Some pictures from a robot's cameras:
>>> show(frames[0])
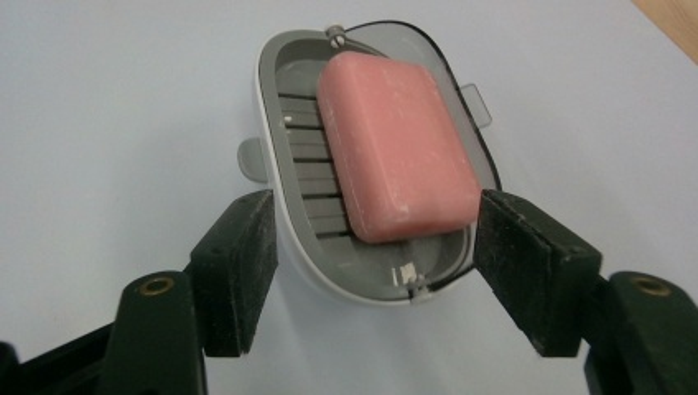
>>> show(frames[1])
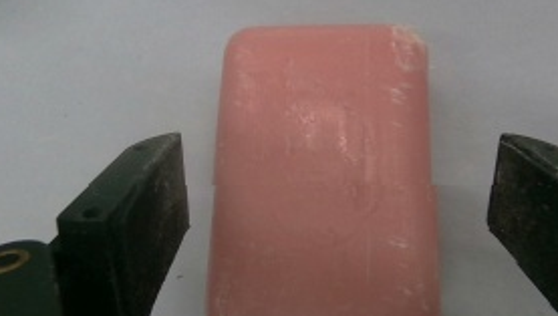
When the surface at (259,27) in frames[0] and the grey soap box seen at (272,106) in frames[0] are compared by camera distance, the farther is the surface at (259,27) in frames[0].
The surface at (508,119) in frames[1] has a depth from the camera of 12.3 centimetres.
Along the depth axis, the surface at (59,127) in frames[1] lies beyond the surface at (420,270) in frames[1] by 5.4 centimetres.
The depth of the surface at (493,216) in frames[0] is 8.9 centimetres.
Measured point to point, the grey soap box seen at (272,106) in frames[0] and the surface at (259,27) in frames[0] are 13.1 centimetres apart.
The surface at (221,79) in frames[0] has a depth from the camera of 22.1 centimetres.
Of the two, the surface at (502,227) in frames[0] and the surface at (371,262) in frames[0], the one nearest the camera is the surface at (502,227) in frames[0].
